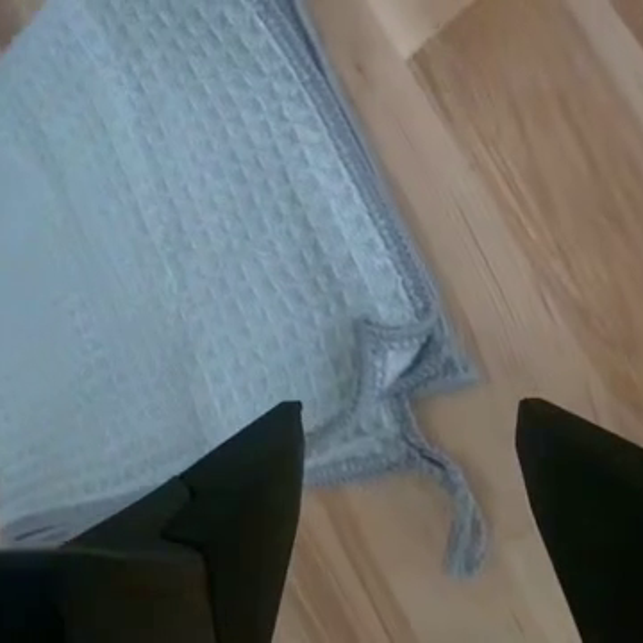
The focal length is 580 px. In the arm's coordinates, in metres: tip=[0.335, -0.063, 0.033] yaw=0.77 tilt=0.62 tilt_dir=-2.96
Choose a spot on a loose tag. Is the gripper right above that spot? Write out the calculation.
Loose tag: pixel (461, 515)
Going straight down, the gripper lands at: (473, 401)
Gap right in the picture ≈ -0.003 m
Gap up in the picture ≈ -0.028 m
Picture right, in the arm's axes = (cos(yaw), sin(yaw)) = (cos(0.77), sin(0.77)) = (0.718, 0.696)
Picture up, in the arm's axes = (-sin(yaw), cos(yaw)) = (-0.696, 0.718)
Move = gap right · picture right + gap up · picture up = -0.003 · (0.718, 0.696) + (-0.028) · (-0.696, 0.718) = (0.017, -0.022) m
Target = tip + move = (0.335, -0.063) + (0.017, -0.022) = (0.352, -0.085) m
Distance to move = √(0.017² + (-0.022)²) = 0.028 m
Lined up (within 0.02 m)? 0.028 ≥ 0.02, so no
